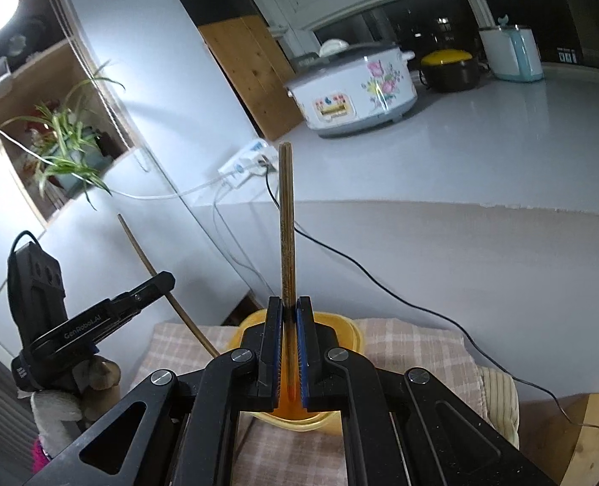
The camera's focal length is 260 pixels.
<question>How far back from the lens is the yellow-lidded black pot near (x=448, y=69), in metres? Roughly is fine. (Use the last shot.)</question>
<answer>About 0.42m</answer>
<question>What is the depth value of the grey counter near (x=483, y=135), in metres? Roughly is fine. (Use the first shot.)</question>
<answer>About 0.27m</answer>
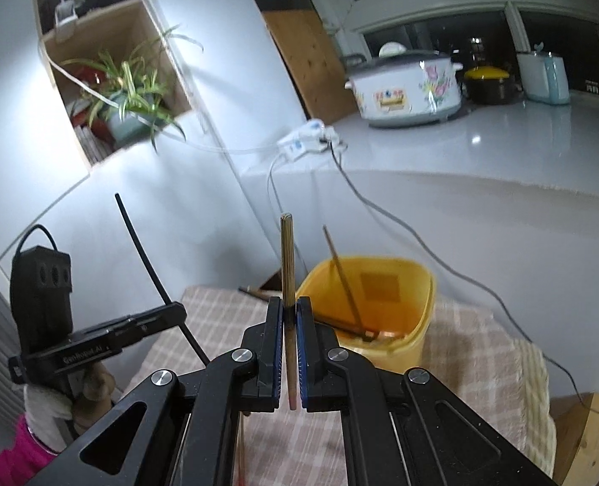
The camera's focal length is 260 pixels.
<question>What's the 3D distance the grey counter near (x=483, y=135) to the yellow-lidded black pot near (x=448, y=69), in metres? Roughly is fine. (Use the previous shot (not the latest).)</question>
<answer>About 0.30m</answer>
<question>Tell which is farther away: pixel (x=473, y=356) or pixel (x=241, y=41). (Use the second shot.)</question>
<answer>Pixel (x=241, y=41)</answer>
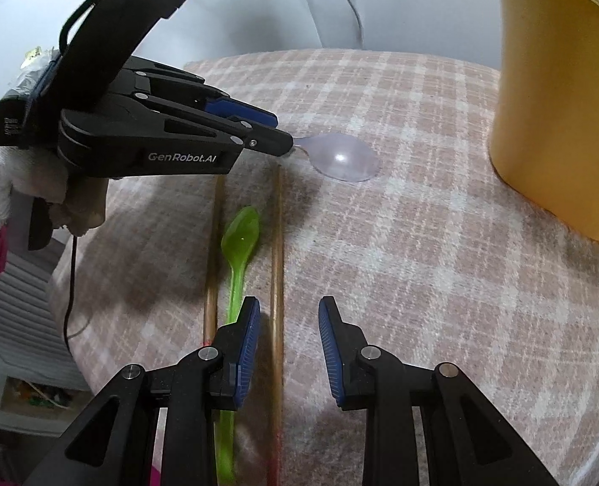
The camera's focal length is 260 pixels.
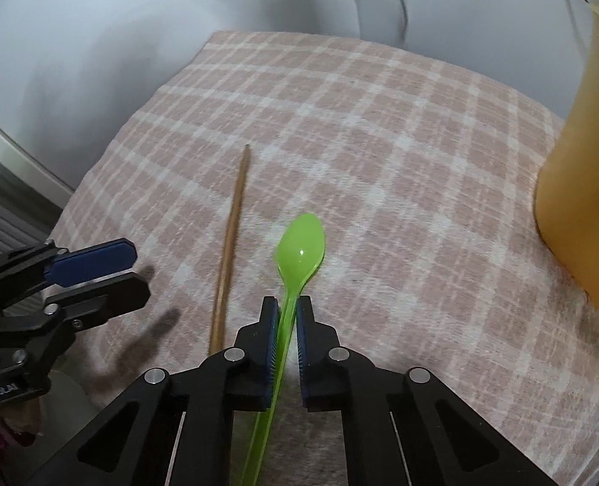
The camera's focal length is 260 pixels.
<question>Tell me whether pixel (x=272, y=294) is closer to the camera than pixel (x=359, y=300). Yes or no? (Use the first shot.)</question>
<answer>No</answer>
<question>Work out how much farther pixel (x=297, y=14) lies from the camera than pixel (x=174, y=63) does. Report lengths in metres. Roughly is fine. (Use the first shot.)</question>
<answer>About 0.21m</answer>
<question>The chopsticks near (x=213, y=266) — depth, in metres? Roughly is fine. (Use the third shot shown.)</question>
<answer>About 0.15m</answer>
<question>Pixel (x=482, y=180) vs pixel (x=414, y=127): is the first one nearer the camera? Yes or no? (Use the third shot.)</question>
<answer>Yes</answer>
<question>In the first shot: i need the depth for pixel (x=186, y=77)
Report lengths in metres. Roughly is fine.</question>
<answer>About 0.53m</answer>
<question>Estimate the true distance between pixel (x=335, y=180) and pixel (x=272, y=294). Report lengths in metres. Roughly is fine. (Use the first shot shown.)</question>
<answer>About 0.43m</answer>
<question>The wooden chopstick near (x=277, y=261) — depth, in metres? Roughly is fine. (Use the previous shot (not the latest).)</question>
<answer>About 0.14m</answer>
